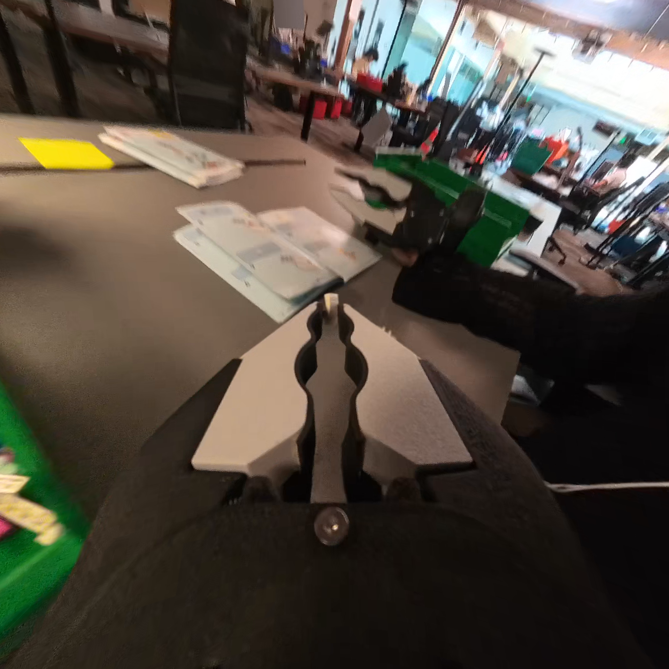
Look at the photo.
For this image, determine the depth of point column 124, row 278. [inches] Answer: Roughly 10.5 in.
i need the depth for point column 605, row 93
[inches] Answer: Estimated at 172.5 in.
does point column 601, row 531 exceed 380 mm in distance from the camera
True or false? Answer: false
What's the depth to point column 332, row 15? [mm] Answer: I'd say 4988 mm.
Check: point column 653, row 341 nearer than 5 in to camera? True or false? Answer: false
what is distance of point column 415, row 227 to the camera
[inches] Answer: Around 14.5 in.
